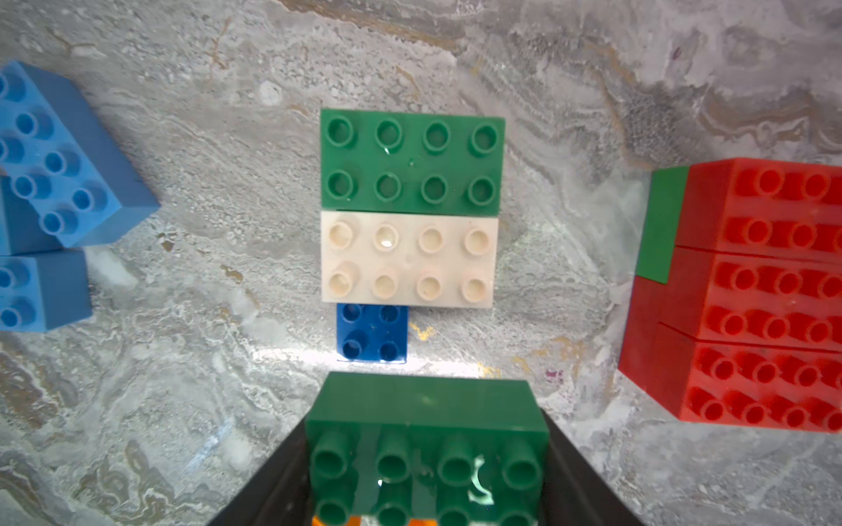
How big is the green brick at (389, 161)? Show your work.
Physical size ~ 6.2 cm
Edge pixels: (321, 158), (502, 168)
Size in pixels = sqrt((502 - 321)**2 + (168 - 158)**2) = 181 px
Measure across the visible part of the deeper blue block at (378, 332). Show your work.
Physical size ~ 3.1 cm
Edge pixels: (337, 331), (407, 334)
Size in pixels = sqrt((407 - 337)**2 + (334 - 331)**2) = 70 px
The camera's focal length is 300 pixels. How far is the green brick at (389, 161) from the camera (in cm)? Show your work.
Distance = focal length * physical size / size in pixels = 300 * 6.2 / 181 = 10.3 cm
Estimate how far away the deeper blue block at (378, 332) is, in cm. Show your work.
Distance = focal length * physical size / size in pixels = 300 * 3.1 / 70 = 13.3 cm
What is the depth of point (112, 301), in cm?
14.9
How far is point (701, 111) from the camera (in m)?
0.138
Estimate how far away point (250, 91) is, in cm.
13.5
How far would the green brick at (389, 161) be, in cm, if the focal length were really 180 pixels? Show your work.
Distance = focal length * physical size / size in pixels = 180 * 6.2 / 181 = 6.2 cm
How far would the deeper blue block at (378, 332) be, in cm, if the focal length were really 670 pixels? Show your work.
Distance = focal length * physical size / size in pixels = 670 * 3.1 / 70 = 29.7 cm
